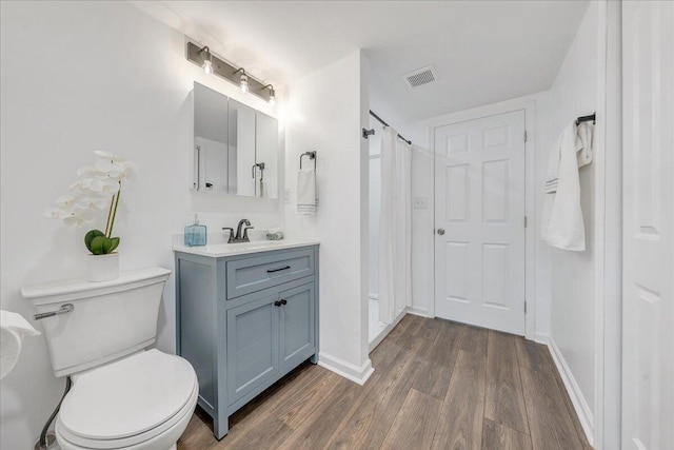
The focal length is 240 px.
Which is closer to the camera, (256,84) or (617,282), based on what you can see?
(617,282)

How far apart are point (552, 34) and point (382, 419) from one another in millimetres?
2405

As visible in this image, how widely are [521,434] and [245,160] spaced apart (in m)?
2.27

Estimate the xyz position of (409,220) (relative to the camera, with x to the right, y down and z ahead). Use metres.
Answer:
(0.76, -0.04, 2.54)

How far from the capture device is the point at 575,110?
1.43 m

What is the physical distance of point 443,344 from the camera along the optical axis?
204 centimetres

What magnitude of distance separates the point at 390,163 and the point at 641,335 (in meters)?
1.75

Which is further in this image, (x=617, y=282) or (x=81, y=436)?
(x=617, y=282)

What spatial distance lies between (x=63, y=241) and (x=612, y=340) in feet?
8.01

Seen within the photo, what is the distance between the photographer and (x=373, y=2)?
125cm

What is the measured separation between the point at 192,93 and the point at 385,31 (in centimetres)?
123

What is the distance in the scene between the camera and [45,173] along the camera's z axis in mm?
1029

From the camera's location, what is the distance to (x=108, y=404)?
81 cm

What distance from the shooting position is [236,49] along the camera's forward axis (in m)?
1.59

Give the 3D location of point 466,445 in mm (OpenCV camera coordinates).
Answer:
(606, 1034, 1129)

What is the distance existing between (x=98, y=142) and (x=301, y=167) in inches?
44.7

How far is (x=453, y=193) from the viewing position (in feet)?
8.09

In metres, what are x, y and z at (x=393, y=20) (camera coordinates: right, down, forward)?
(0.32, -1.15, 1.35)

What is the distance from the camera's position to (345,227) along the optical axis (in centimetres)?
166

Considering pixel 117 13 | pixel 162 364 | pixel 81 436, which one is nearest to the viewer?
pixel 81 436

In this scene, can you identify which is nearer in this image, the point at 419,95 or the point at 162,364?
the point at 162,364

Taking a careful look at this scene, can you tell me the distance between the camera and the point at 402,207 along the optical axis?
7.86 ft

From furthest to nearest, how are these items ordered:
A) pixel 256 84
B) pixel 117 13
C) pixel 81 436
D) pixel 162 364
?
pixel 256 84 → pixel 117 13 → pixel 162 364 → pixel 81 436
